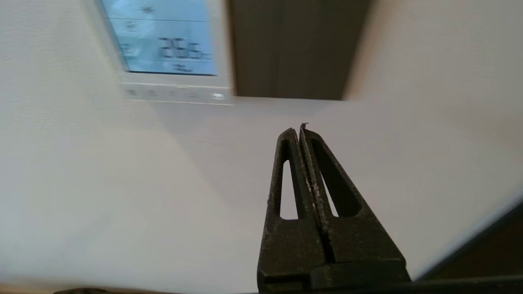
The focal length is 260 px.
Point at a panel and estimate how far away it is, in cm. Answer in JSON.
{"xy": [163, 41], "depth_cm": 16.8}
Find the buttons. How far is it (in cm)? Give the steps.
Position in the image: (175, 94)
Endpoints: (123, 91), (230, 96)
Apparent size = √((230 − 123)² + (96 − 91)²) = 107 px
Physical size ≈ 8.1 cm
Distance from the camera = focal length × physical size ÷ apparent size = 260 × 8.1 ÷ 107 = 19.7 cm
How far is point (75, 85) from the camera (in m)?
0.216
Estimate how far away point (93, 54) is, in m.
0.194
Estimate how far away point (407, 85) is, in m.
0.196
